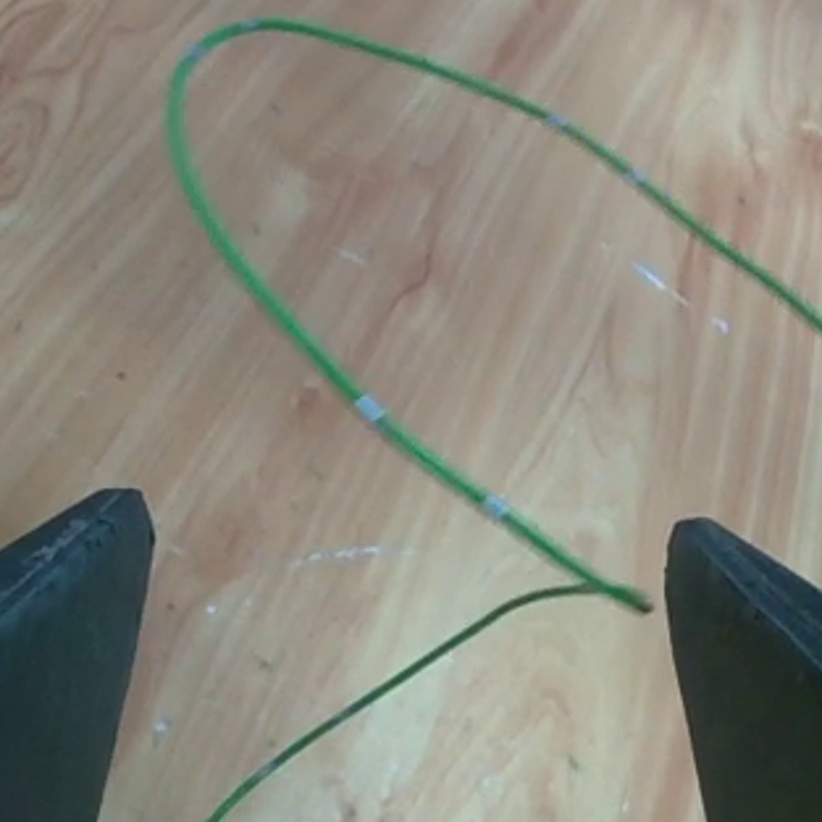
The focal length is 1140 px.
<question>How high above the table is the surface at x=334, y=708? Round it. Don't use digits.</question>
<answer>zero centimetres</answer>
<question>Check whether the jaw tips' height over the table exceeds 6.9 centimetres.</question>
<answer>yes</answer>
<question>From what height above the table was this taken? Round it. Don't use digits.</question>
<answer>twenty-five centimetres</answer>
